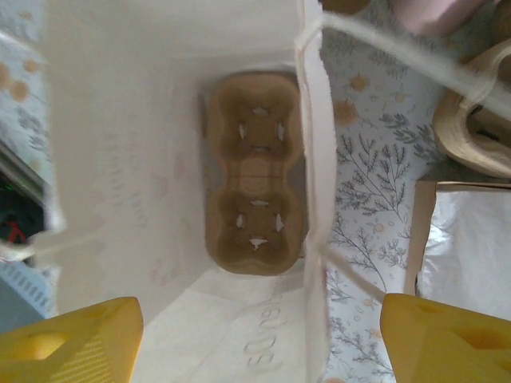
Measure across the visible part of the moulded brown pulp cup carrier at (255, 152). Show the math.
True size ≈ 21.2 cm
Edges: (255, 73), (255, 274)
Size in pixels = 274 − 73 = 201 px
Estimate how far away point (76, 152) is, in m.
0.17
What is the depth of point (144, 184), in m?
0.23
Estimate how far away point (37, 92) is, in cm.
42.3
